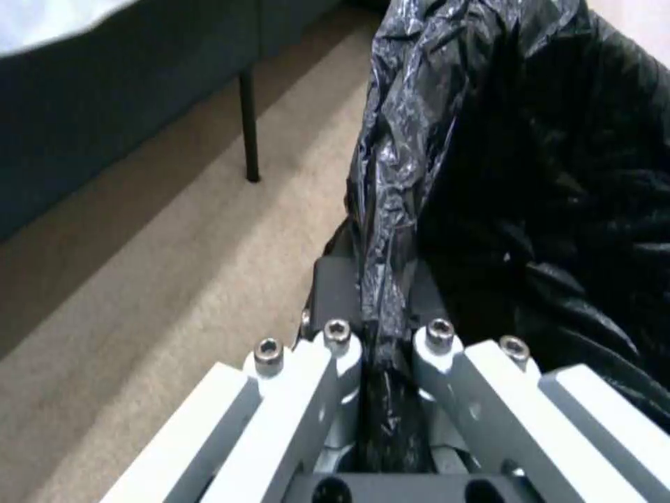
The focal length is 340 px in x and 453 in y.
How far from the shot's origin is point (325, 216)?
0.653 metres

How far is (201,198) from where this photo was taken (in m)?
0.656

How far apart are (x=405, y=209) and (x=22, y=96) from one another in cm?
32.6

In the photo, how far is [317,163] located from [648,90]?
0.628m

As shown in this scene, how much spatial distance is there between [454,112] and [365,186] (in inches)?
1.69

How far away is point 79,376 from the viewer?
439mm

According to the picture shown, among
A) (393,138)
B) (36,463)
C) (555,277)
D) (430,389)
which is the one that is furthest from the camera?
(36,463)

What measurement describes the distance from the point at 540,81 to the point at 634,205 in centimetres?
7.5

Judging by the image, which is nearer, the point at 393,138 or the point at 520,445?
the point at 520,445

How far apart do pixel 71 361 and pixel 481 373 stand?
539mm

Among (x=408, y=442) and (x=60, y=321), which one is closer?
(x=408, y=442)

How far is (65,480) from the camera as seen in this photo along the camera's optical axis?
37.1 centimetres

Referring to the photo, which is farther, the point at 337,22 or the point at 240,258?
the point at 337,22

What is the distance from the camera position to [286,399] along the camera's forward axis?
75 mm

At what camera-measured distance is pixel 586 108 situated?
6.53 inches

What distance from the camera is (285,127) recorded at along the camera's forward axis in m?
0.826

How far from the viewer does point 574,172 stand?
0.181 metres

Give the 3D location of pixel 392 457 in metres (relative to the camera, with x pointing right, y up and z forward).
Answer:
(0.016, -0.041, 0.091)

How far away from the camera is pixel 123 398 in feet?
1.402

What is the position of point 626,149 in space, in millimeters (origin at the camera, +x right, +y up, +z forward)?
(146, 38, 170)

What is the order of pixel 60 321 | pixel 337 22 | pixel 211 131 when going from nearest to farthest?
pixel 60 321
pixel 211 131
pixel 337 22

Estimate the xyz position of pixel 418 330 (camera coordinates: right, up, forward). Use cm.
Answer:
(2.4, -1.6, 9.6)

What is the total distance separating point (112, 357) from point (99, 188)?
0.311m
